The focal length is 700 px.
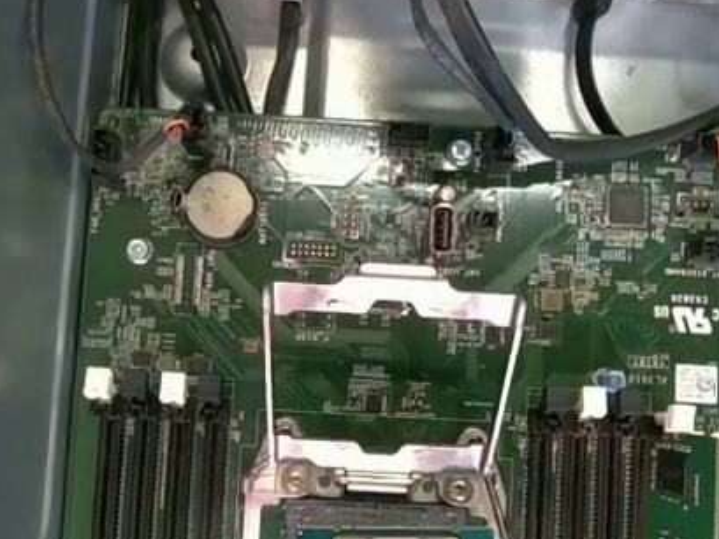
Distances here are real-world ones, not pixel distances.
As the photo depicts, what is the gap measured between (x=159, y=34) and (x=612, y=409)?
185mm

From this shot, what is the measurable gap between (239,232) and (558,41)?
0.406 ft

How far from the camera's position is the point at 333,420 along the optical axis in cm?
20.2

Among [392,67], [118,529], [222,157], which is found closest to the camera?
[118,529]

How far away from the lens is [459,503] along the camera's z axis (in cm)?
19.0

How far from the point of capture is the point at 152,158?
214mm

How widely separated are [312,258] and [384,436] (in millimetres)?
57

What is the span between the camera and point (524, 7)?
24.0 cm

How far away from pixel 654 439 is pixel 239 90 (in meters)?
0.165

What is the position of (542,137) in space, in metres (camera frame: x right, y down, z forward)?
(0.050, -0.035, 0.193)

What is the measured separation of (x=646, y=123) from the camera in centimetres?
23.3

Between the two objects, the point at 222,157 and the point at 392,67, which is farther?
the point at 392,67

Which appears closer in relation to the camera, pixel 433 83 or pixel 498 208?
pixel 498 208

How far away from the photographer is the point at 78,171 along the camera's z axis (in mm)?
206

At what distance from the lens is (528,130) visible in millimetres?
190

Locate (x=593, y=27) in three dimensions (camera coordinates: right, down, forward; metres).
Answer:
(0.075, -0.078, 0.232)

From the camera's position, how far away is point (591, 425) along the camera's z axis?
7.66 inches

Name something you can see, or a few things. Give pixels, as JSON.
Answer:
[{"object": "cpu cover", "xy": [394, 288]}]
